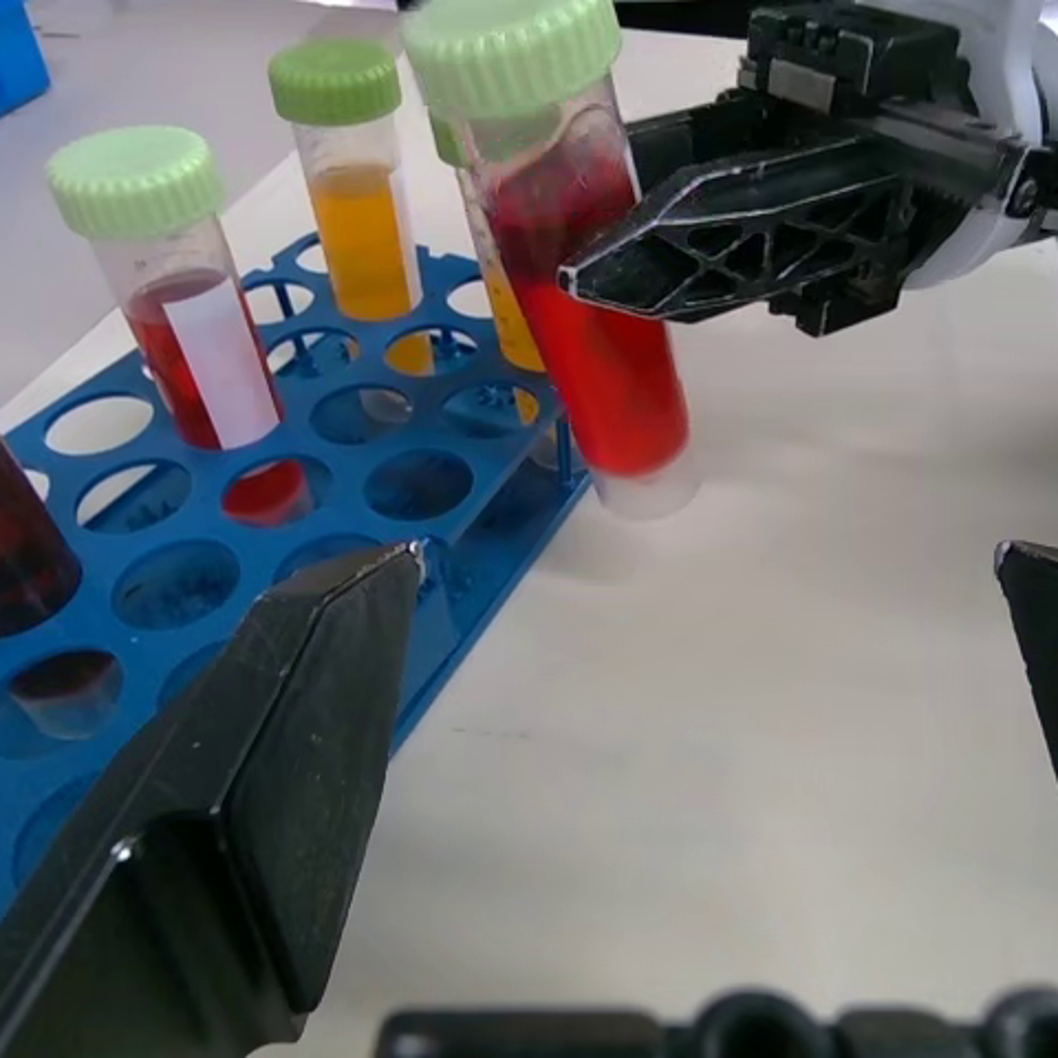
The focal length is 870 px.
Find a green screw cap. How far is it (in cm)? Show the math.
Pixel: (488, 56)
Edges: (411, 60), (613, 60)
Size in the image = 613 - 411 = 202 px
Real size ≈ 3.2 cm
Depth = focal length * real size / size in the image = 870 * 3.2 / 202 = 13.8 cm
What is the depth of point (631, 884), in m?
0.19
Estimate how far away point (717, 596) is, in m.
0.25
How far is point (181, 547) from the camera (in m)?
0.21
